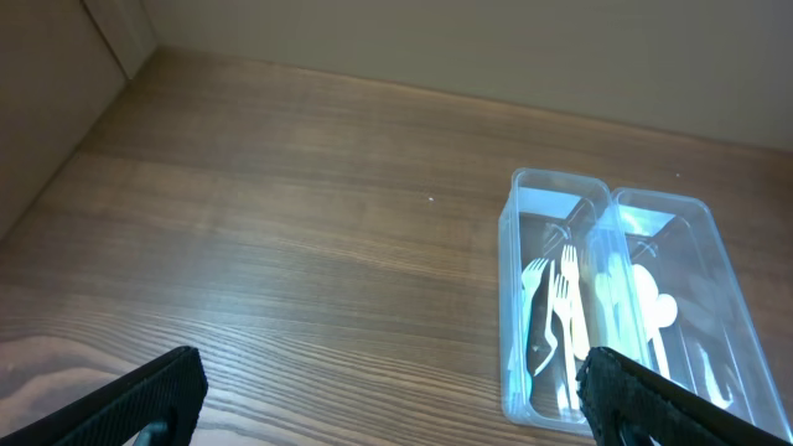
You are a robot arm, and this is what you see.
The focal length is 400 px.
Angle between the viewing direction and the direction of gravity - 32 deg
